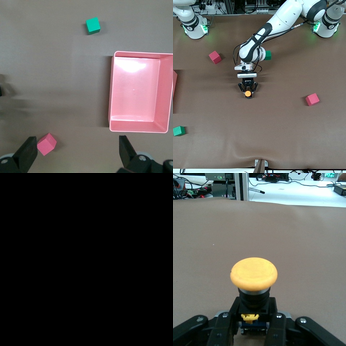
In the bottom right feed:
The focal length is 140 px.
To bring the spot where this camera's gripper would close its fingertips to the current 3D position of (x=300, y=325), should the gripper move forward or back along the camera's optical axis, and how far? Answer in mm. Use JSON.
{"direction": "back", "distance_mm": 56}

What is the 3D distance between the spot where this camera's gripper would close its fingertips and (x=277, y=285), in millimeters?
55

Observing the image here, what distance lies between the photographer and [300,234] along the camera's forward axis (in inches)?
12.80

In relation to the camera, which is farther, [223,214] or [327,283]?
[223,214]

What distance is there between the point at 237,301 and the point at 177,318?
0.260 ft

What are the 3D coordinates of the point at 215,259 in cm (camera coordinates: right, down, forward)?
(-7.8, -0.1, 24.9)

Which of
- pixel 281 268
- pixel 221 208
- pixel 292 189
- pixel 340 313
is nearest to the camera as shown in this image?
pixel 340 313

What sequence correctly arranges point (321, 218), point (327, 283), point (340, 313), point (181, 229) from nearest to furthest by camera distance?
point (340, 313) < point (327, 283) < point (181, 229) < point (321, 218)

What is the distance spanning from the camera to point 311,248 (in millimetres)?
277

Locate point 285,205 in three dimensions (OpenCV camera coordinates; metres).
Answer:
(0.091, -0.186, 0.482)

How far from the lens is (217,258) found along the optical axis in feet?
0.819

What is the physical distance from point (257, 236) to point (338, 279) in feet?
0.598

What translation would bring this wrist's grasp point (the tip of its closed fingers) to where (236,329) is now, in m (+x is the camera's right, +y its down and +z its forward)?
(-0.017, 0.001, -0.035)

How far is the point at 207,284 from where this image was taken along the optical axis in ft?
0.659

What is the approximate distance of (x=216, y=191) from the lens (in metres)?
0.562

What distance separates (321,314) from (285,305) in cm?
4.4

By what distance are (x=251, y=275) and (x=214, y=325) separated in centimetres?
4.5

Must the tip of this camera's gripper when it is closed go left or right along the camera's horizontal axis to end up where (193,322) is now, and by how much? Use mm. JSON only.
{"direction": "left", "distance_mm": 47}

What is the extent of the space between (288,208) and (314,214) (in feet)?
0.287

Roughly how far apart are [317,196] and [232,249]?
59.0 cm

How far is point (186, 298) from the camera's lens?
0.182 meters

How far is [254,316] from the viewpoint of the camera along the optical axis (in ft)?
0.379

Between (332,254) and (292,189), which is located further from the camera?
(292,189)

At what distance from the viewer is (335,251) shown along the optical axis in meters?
0.269

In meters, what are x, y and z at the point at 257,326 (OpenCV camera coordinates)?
(-0.002, 0.059, 0.123)

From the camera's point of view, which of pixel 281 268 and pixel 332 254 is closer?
pixel 281 268

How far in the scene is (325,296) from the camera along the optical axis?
18.4cm
